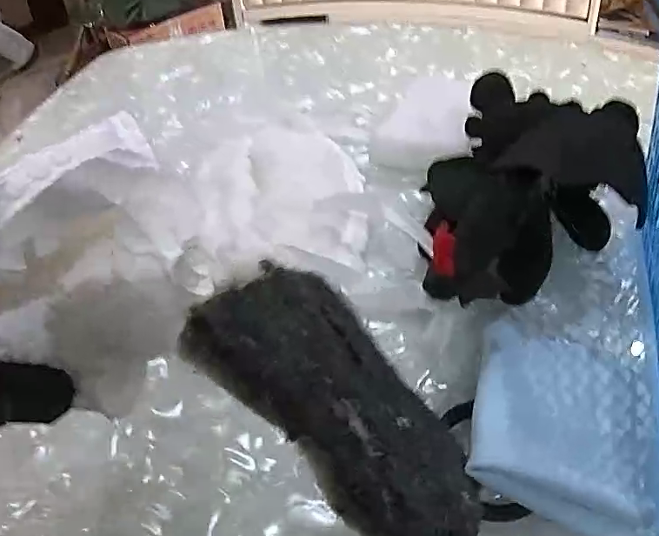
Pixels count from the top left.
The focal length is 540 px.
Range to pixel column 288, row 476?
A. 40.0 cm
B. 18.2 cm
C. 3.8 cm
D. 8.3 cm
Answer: B. 18.2 cm
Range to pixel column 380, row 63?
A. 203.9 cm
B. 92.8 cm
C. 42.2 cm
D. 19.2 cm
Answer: C. 42.2 cm
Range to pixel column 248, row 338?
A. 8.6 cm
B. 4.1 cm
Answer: A. 8.6 cm
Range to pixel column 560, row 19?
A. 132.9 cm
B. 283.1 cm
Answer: A. 132.9 cm
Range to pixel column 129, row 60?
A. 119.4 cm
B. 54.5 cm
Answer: B. 54.5 cm
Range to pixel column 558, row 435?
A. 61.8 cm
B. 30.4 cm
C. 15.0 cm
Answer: C. 15.0 cm
